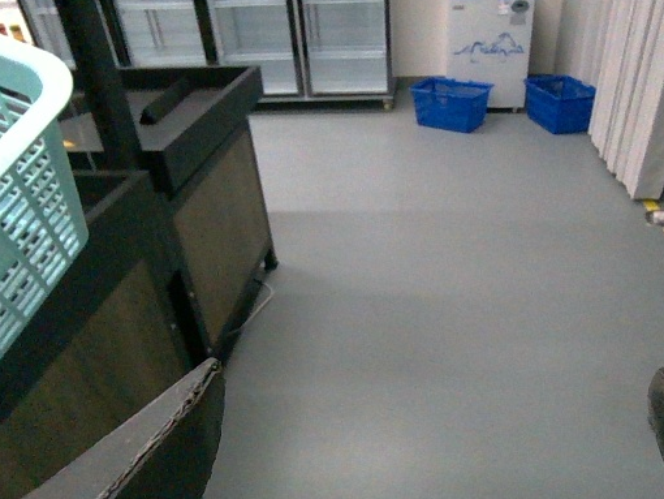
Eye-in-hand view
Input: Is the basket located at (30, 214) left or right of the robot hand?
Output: Going by the photo, left.
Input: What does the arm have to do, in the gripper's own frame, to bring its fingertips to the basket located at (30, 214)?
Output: Shift 0.264 metres left, 0.080 metres down and 0.254 metres forward.
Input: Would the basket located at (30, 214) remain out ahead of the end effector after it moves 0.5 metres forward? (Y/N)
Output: N
